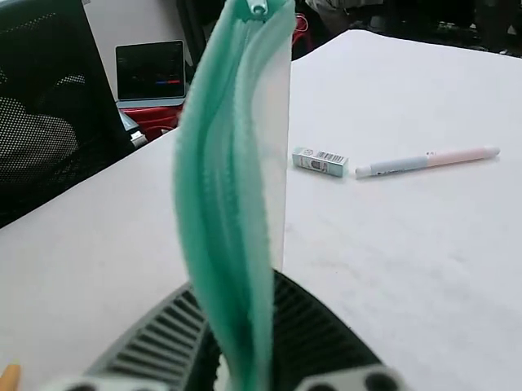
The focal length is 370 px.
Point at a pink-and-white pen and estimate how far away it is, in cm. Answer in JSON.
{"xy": [432, 159], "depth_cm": 35.9}
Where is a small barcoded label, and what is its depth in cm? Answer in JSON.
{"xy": [332, 158], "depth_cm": 37.5}
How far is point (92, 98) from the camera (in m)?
0.532
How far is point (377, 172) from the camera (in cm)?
36.2
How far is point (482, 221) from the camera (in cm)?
30.2
